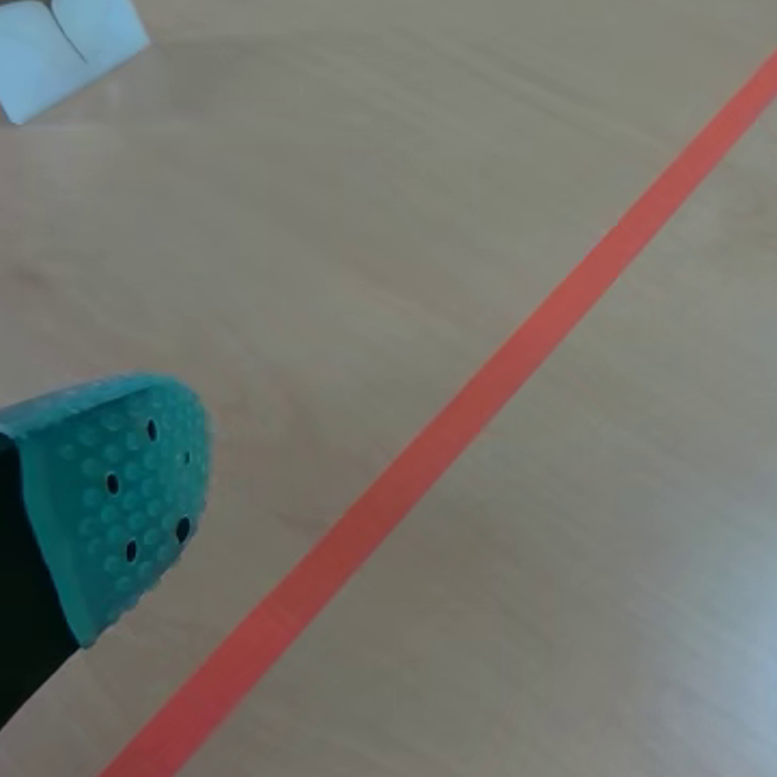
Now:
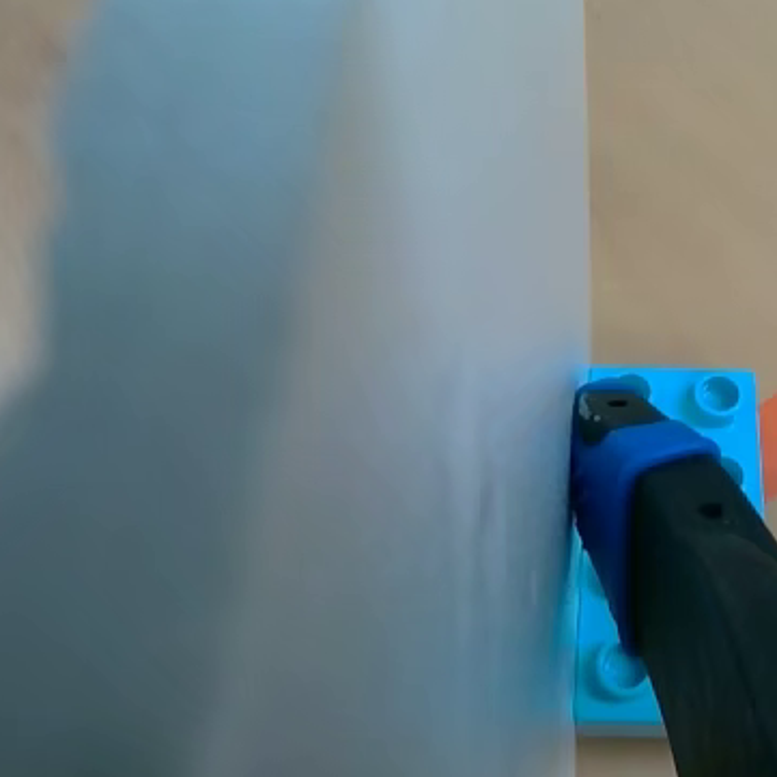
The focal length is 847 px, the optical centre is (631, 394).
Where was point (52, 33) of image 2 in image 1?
[11, 250]
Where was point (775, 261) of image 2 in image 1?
[501, 259]
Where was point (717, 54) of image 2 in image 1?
[435, 150]
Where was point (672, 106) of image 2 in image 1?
[418, 189]
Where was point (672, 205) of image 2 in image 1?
[436, 245]
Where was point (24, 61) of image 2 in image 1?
[4, 272]
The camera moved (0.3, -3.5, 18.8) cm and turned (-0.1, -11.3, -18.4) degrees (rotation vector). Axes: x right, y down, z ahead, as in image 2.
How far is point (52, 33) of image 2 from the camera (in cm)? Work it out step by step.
Match in image 1: (11, 250)
Lens distortion: too large to triangulate
Depth ~ 26.1 cm
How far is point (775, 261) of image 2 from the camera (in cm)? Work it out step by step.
Match in image 1: (501, 259)
Lens distortion: small
Without the rotation = (501, 259) rotated by (0.1, 11.3, 18.4) degrees = (715, 251)
Shift in x = 715 - 775 = -60 px
Pixels from centre = 715 - 631 = 84 px
Depth = (focal length * move right - pixels from centre * move ahead) / shift = (847 * 0.3 - 84 * 18.8) / (-60) = (254.1 - 1579.2) / (-60) = -1325.1 / (-60) = 22.1 cm
